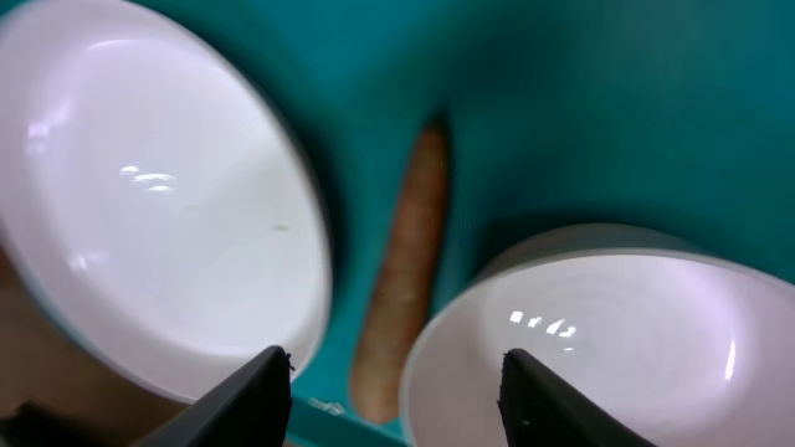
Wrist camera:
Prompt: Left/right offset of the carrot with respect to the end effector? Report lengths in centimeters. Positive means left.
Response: -0.3

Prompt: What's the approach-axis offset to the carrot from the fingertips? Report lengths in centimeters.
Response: 4.9

